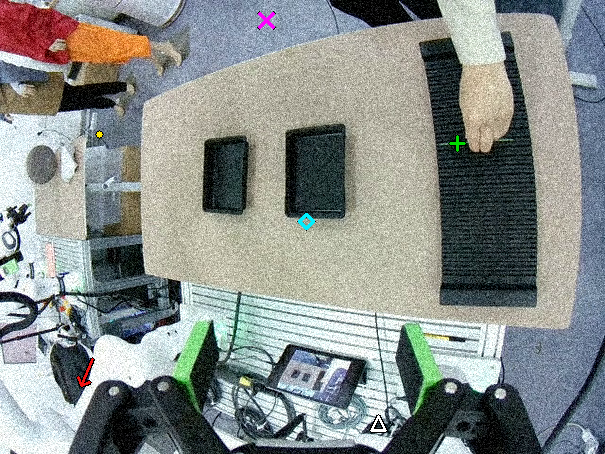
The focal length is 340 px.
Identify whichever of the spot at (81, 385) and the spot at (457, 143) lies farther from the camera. the spot at (81, 385)
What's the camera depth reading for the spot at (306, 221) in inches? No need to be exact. 29 inches
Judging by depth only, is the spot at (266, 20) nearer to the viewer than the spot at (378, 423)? no
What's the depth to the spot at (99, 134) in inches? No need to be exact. 110 inches
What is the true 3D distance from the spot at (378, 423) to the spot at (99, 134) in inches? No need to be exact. 131 inches
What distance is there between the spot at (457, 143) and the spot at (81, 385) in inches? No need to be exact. 84 inches
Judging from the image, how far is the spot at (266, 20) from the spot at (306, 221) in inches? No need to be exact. 64 inches
